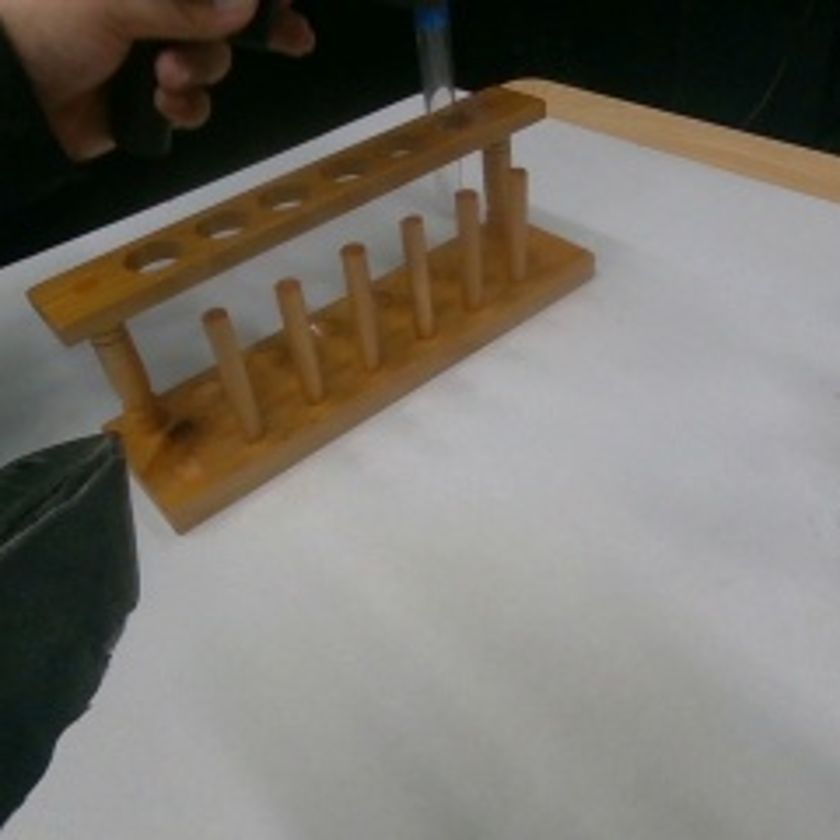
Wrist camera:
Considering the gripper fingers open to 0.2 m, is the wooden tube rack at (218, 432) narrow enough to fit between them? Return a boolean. True
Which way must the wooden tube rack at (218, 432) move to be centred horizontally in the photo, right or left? Right.
